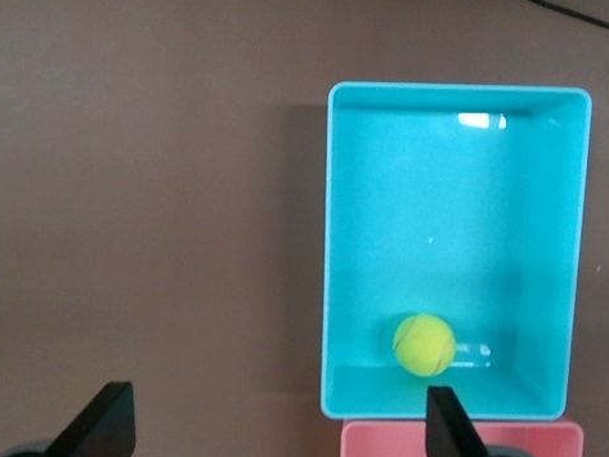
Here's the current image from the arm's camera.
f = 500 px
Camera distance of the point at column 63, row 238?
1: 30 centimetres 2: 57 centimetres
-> 2
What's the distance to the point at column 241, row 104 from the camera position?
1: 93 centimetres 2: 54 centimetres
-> 2
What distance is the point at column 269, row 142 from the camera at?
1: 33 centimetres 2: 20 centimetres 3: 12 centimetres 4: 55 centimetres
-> 4
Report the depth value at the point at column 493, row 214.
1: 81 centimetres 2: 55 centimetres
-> 2
